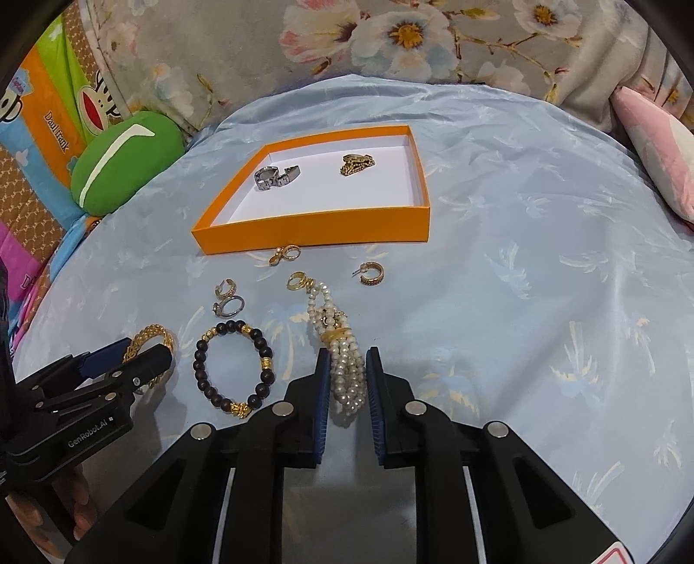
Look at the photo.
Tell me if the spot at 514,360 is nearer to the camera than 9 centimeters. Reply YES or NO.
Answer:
NO.
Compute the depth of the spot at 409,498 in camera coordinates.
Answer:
About 0.09 meters.
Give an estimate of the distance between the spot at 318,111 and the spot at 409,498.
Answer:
roughly 0.55 meters
